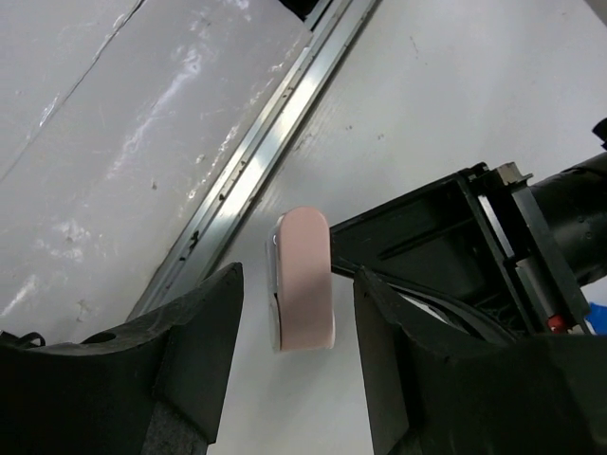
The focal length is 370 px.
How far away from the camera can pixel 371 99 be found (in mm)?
439

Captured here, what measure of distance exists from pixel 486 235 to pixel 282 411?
320 mm

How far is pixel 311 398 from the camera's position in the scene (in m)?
0.411

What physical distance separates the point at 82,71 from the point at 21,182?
11.3cm

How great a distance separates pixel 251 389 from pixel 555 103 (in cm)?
57.0

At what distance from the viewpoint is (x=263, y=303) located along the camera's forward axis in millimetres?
394

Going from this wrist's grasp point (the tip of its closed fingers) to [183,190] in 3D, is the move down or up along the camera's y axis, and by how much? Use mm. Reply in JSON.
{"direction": "up", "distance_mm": 53}

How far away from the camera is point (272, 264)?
16.6 cm

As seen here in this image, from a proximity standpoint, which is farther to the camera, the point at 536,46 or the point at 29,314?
the point at 536,46

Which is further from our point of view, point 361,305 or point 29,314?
point 29,314

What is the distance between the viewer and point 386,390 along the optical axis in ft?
0.277

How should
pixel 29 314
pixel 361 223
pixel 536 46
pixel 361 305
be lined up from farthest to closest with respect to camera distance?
pixel 536 46 > pixel 29 314 > pixel 361 223 > pixel 361 305

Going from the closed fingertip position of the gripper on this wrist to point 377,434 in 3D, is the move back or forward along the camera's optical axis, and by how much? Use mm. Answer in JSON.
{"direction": "back", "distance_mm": 52}

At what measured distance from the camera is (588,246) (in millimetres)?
184

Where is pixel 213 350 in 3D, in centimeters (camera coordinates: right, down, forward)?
(-2.8, 3.6, 10.7)

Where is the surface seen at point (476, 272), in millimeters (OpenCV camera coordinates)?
(83, 24, 186)

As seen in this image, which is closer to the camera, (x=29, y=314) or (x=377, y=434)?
(x=377, y=434)

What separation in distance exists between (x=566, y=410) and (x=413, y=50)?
0.499 m

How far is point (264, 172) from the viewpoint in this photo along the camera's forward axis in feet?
1.311

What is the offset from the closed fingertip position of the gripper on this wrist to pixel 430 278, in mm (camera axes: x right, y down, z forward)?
(65, 8, 37)

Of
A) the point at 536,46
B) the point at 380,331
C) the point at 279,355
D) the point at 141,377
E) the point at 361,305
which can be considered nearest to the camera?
the point at 141,377

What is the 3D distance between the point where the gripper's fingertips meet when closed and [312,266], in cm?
1.1

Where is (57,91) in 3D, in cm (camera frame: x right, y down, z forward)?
(-22.8, -12.0, 33.0)

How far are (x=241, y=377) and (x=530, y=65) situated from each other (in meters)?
0.564

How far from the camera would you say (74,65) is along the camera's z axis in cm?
33.5

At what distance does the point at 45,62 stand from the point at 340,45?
0.967 feet

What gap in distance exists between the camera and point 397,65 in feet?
1.482
